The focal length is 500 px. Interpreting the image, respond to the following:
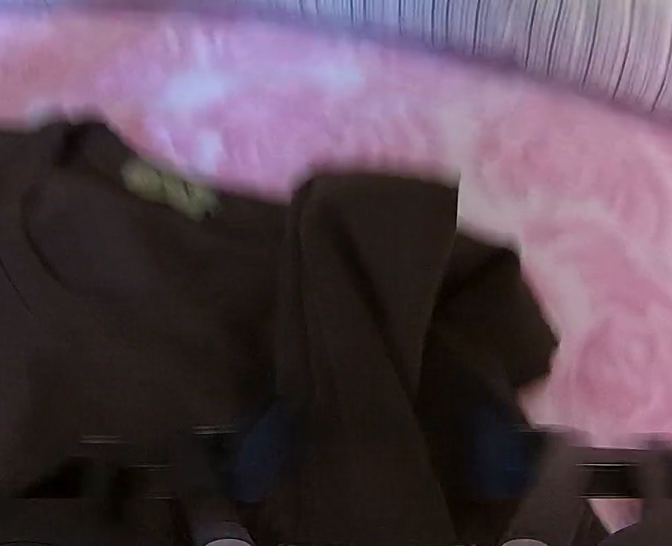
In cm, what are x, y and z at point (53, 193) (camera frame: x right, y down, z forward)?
(-13.5, -3.9, 21.6)

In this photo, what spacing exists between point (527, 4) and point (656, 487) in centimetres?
27.4

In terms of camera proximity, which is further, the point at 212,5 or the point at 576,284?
the point at 212,5

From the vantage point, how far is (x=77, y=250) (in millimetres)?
197

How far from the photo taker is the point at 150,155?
260 millimetres

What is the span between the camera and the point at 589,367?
186mm

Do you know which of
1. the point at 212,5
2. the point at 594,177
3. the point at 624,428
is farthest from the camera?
the point at 212,5

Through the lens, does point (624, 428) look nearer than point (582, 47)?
Yes

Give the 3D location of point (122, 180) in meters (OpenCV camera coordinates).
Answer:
(-0.099, -0.043, 0.220)

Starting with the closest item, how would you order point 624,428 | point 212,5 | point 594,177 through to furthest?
point 624,428, point 594,177, point 212,5

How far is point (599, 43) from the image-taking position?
252mm

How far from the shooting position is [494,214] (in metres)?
0.231

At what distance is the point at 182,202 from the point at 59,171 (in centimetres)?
7.7

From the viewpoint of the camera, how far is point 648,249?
0.720 feet

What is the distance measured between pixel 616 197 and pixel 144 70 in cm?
30.4

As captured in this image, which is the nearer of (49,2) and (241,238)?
(241,238)

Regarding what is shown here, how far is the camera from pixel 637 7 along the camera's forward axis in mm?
227

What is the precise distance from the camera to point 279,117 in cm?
27.4

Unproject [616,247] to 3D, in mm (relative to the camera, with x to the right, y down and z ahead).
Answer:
(135, -13, 220)

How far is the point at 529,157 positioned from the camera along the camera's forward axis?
254mm

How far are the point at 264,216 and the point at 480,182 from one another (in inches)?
4.28

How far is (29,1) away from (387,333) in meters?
0.511

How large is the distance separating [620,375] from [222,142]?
0.222 meters
